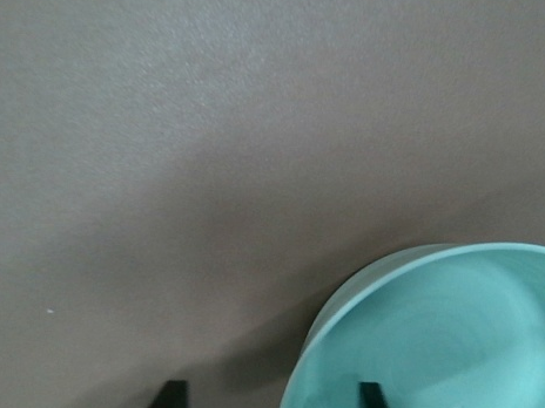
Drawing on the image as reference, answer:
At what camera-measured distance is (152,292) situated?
15.6 cm

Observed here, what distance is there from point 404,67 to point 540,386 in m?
0.128

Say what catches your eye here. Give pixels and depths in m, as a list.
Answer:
- bowl [509,355]: 0.162 m

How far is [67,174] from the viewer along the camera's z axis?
149 millimetres

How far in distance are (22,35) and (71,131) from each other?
0.030 metres

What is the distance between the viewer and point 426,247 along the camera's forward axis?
0.474 feet

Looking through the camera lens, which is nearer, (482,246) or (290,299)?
(482,246)

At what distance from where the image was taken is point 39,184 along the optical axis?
14.9 cm

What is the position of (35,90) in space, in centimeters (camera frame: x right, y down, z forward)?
(-7.1, -3.4, 14.4)

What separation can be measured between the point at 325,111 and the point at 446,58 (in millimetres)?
42

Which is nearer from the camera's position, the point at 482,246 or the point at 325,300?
the point at 482,246

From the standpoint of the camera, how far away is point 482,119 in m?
0.148

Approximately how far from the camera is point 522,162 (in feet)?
0.496

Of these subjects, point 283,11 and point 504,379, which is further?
point 504,379

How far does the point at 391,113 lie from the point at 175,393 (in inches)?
4.54

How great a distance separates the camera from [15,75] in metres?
0.143

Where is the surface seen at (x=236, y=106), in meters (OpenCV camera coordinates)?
(-0.011, -0.031, 0.146)

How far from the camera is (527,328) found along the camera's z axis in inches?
6.26
